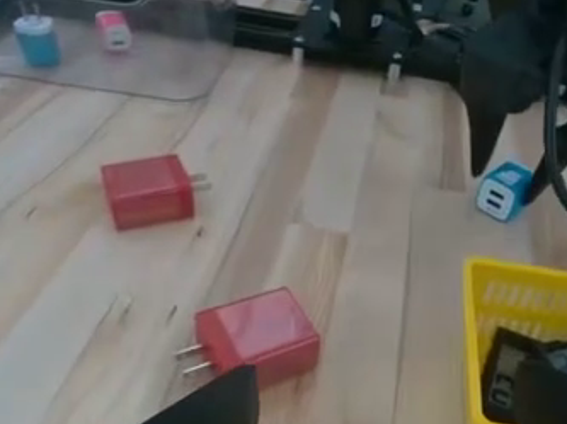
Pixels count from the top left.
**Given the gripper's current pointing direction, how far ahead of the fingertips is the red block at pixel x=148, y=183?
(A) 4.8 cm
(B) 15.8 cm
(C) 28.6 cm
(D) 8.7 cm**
(C)

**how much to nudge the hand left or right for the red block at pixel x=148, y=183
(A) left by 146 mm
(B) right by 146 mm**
(A)

